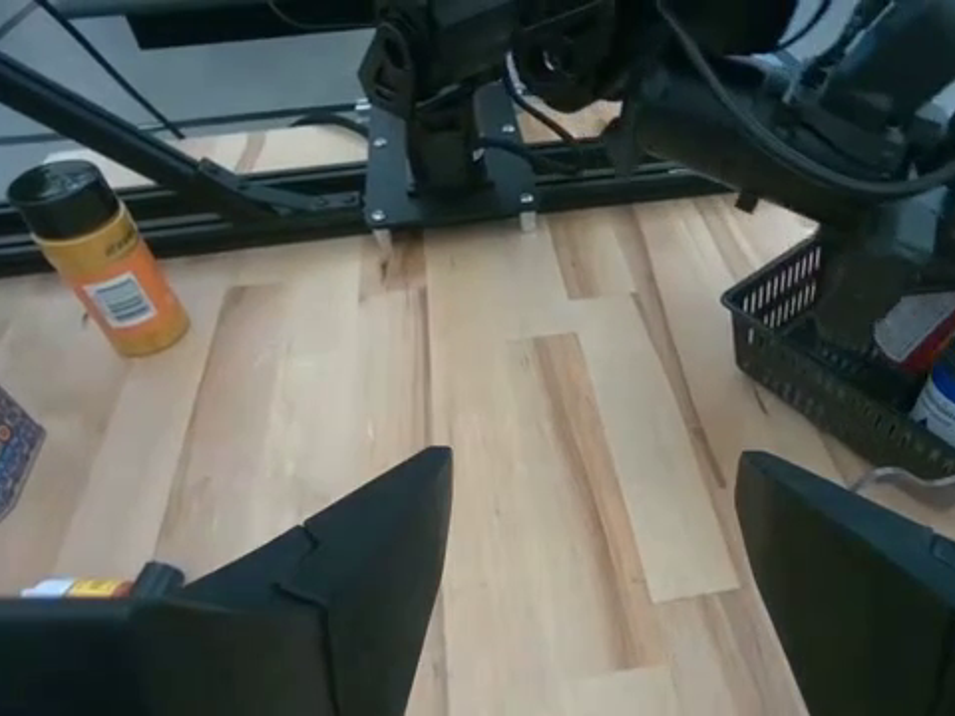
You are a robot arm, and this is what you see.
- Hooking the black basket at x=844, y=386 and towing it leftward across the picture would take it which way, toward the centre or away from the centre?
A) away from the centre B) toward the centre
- B
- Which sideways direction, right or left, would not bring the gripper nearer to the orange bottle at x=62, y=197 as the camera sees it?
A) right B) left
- A
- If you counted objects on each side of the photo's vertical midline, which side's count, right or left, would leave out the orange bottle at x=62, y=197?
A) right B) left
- A
